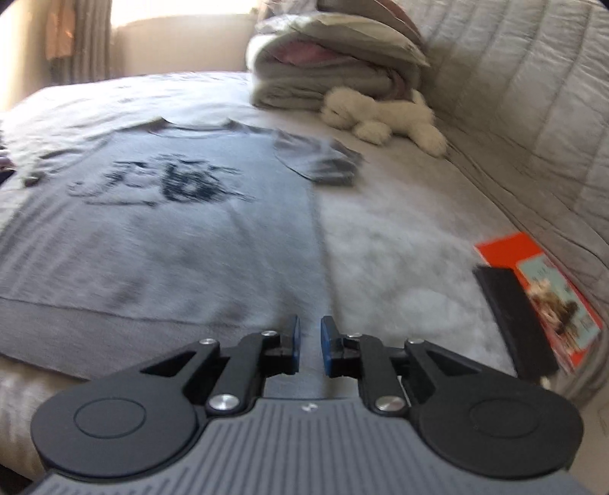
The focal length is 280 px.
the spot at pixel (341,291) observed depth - 25.1 cm
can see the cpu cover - No
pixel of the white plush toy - (380,114)
